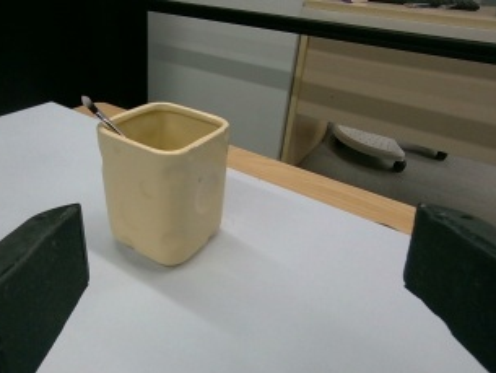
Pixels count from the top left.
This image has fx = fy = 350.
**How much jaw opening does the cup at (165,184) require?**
9.6 centimetres

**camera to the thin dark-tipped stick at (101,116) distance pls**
26.0 centimetres

